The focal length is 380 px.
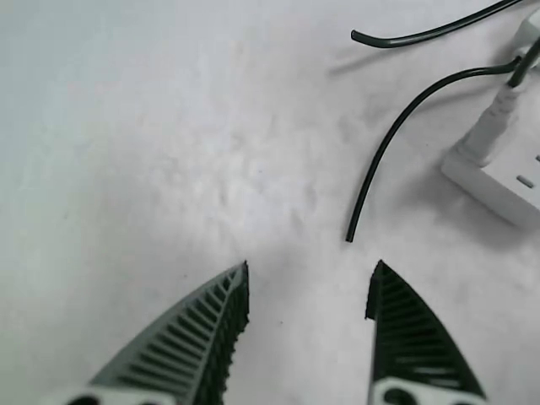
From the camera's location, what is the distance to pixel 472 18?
0.586 feet

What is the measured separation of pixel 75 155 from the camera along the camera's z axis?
0.199 meters

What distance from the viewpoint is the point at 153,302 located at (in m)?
0.168

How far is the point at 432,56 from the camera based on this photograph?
0.178 m

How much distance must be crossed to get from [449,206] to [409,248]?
0.079 feet

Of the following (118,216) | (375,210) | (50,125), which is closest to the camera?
(375,210)

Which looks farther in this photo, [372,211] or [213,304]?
[372,211]

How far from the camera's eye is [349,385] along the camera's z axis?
145mm

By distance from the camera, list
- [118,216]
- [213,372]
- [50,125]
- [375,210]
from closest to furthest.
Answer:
[213,372]
[375,210]
[118,216]
[50,125]

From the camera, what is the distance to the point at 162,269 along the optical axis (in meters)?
0.172

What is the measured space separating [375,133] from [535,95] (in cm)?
6.8

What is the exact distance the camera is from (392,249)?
15.7cm

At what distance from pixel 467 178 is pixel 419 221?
0.99 inches

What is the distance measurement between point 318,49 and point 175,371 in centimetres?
16.1

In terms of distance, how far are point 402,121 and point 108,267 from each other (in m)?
0.148

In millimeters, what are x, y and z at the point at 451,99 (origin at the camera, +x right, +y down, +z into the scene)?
(84, -43, 170)

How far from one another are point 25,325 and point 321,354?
13.4cm

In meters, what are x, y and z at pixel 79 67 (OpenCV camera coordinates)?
(-0.102, -0.073, 0.216)

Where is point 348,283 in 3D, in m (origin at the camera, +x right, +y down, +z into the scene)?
(0.035, 0.035, 0.156)

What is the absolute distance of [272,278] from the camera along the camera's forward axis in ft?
0.531

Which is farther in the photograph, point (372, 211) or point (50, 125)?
point (50, 125)

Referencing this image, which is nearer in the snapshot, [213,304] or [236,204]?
[213,304]

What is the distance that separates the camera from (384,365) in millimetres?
86
